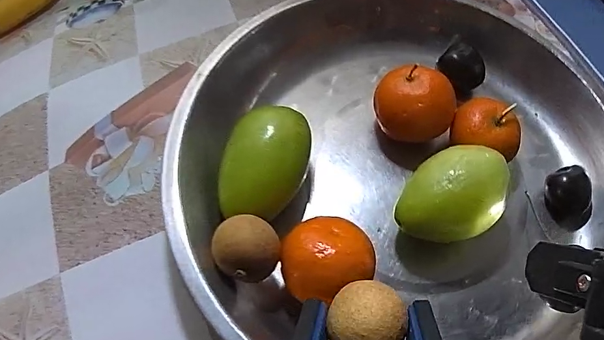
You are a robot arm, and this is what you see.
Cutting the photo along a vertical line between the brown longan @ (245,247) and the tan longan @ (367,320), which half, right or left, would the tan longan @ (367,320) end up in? right
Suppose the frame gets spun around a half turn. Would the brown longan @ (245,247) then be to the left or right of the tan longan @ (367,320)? right
